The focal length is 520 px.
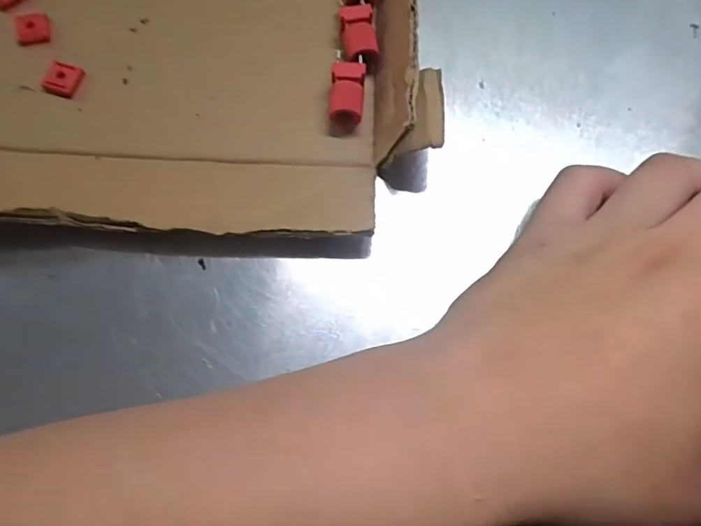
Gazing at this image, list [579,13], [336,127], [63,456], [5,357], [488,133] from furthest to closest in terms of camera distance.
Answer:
[488,133] → [579,13] → [5,357] → [336,127] → [63,456]

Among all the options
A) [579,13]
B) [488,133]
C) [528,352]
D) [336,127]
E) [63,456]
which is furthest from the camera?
[488,133]

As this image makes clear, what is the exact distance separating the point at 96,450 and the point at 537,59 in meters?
0.40

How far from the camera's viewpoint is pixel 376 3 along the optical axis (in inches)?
8.79

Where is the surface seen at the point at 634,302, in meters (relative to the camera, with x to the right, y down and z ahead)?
(0.077, 0.011, 0.141)

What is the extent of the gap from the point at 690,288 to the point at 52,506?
0.21m

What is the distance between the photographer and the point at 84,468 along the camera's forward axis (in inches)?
7.63

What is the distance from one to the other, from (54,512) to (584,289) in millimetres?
182

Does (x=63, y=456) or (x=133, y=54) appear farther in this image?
(x=133, y=54)

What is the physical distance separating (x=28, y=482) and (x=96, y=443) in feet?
0.16

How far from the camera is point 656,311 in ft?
0.45

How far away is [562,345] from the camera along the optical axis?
138 mm

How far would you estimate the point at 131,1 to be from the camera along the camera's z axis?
23.0 cm

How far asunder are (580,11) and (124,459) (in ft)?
1.37

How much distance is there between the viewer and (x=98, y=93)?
21.9cm

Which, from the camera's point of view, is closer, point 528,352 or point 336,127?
point 528,352

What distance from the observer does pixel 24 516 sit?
0.499 ft

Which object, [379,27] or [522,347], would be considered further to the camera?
[379,27]

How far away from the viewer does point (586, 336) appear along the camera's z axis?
0.14 m

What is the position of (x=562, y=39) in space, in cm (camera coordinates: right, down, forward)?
(16.4, -17.3, 39.9)

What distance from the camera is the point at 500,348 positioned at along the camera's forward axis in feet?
0.47

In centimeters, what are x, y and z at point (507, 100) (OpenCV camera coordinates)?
(12.9, -13.3, 42.5)

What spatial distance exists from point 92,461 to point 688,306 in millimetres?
209
